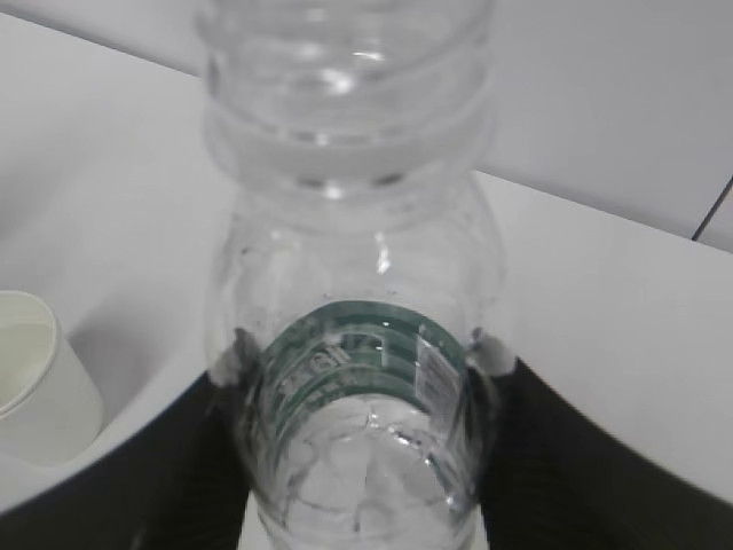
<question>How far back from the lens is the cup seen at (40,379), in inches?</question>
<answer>10.7 in.</answer>
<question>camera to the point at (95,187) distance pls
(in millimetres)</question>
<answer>Looks like 470 mm.</answer>
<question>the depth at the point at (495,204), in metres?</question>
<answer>The point at (495,204) sits about 0.439 m away.</answer>
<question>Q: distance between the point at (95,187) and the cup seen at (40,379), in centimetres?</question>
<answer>About 24.1 cm apart.</answer>
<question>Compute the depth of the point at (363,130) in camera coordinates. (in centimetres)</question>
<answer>Maybe 42.7 cm.</answer>
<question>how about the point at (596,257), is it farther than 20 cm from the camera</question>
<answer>Yep.</answer>
